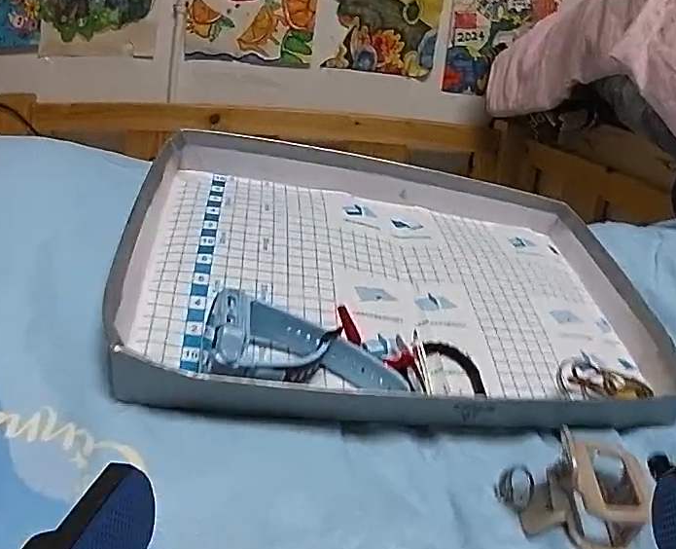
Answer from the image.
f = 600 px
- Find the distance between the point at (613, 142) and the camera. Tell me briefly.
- The point at (613, 142) sits about 36.2 in away.
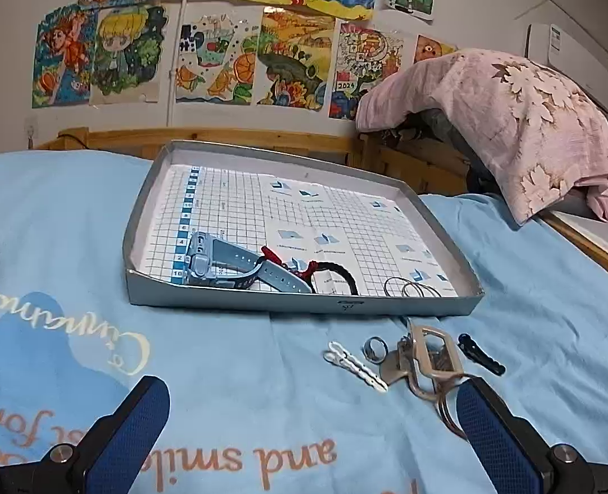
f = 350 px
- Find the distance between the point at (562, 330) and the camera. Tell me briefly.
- The point at (562, 330) sits about 10.2 in away.
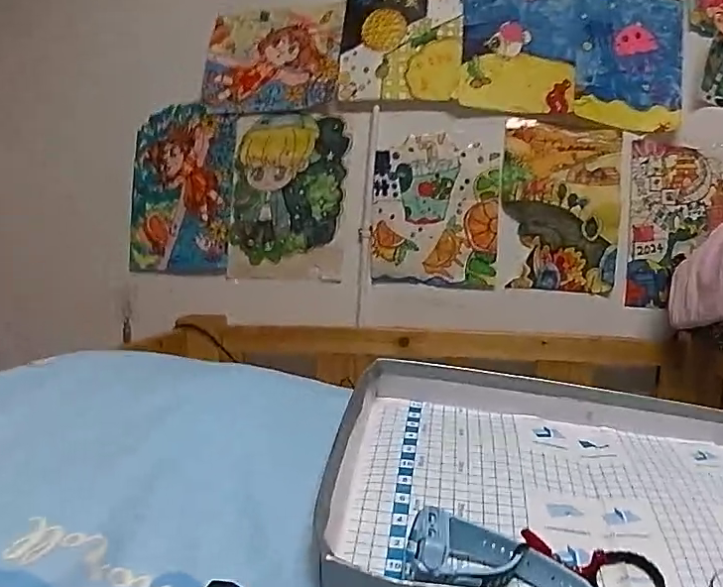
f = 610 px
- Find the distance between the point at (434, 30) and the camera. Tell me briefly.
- The point at (434, 30) sits about 48.8 in away.
